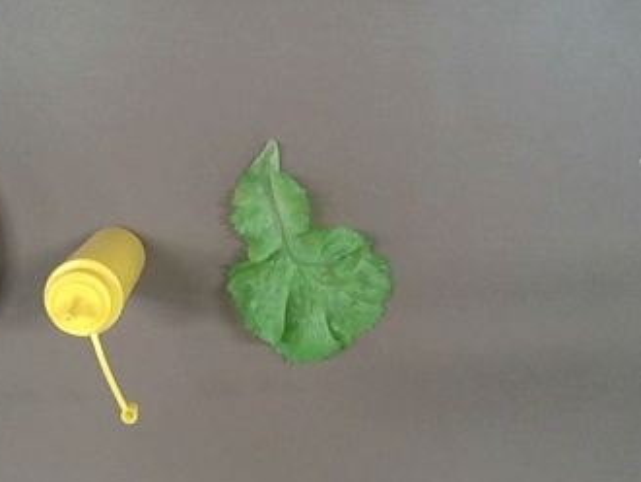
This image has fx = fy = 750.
Prompt: How far is the point at (511, 407) from where the picture was taken?
Response: ~63.2 cm

Prompt: How far is the point at (577, 45) from where the picture was taken?
Response: ~58.4 cm

Prompt: How far is the point at (224, 154) from where the picture was taken?
Response: ~56.8 cm

Prompt: How far is the point at (212, 249) from where the picture was taken?
Response: ~58.0 cm

Prompt: How far is the point at (255, 280) from where the picture was taken?
Response: ~56.7 cm

Prompt: How far is the point at (471, 160) from where the picture was taken?
Response: ~59.1 cm

